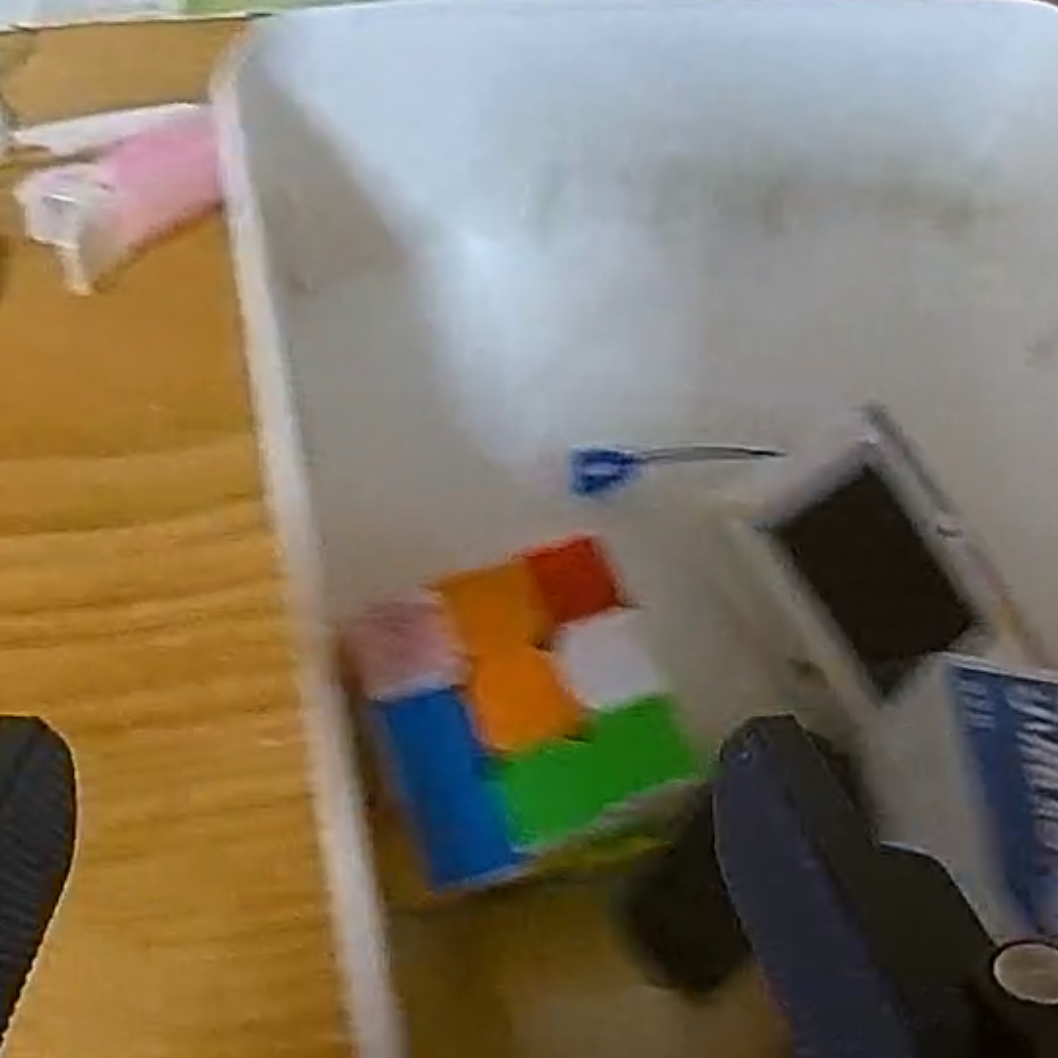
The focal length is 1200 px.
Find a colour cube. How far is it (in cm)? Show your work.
Position in the image: (528, 731)
Edge pixels: (471, 570), (577, 862)
Span in the image = √((577 - 471)² + (862 - 570)²) = 311 px
True span ≈ 5.8 cm
Depth = focal length × true span / span in the image = 1200 × 5.8 / 311 = 22.4 cm
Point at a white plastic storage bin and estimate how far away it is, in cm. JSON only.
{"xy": [528, 229], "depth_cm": 33.9}
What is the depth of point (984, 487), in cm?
30.6
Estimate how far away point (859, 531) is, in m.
0.27
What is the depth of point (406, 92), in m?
0.29
